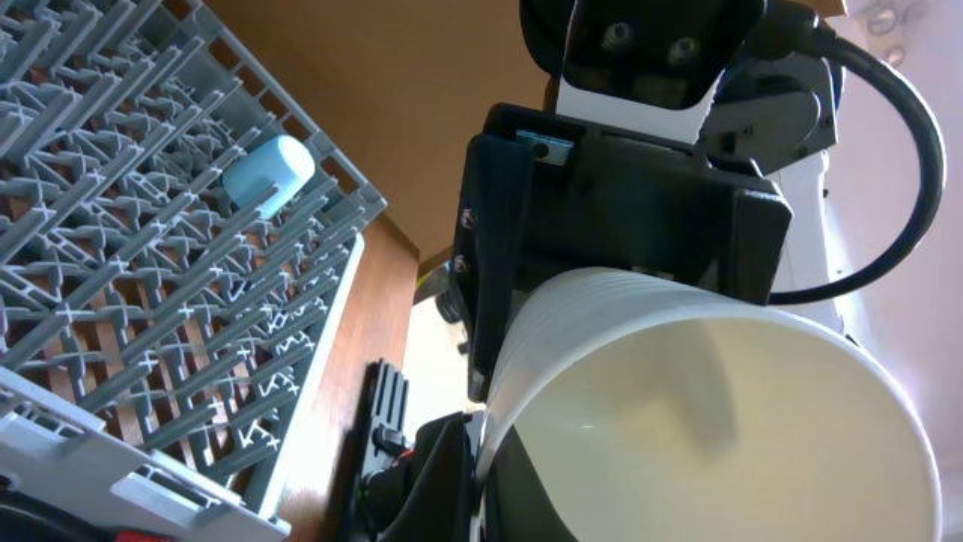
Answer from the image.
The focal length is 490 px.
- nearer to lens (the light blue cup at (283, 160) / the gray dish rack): gray dish rack
